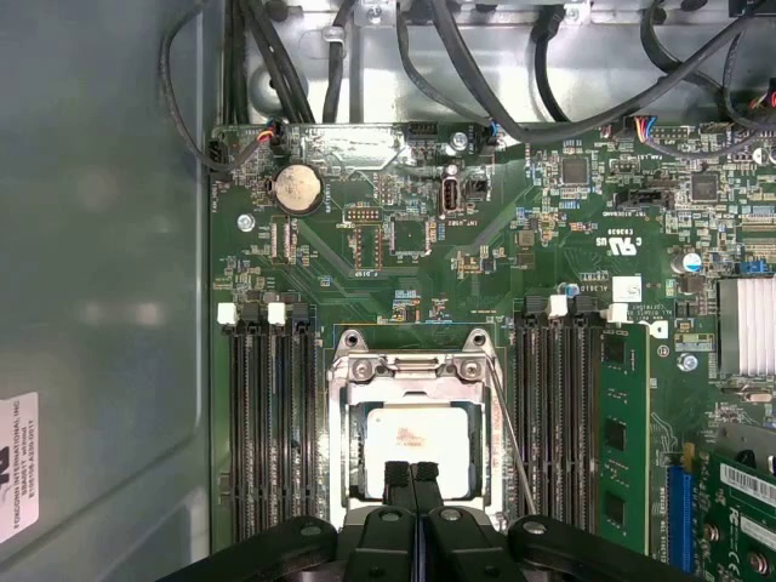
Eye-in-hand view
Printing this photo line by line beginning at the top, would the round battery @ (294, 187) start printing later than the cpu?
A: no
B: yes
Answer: A
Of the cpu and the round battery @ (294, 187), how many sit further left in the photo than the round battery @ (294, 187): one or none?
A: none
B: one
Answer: A
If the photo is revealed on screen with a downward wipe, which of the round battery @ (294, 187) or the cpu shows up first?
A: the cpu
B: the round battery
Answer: B
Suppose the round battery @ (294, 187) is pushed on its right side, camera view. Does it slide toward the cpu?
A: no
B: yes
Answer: A
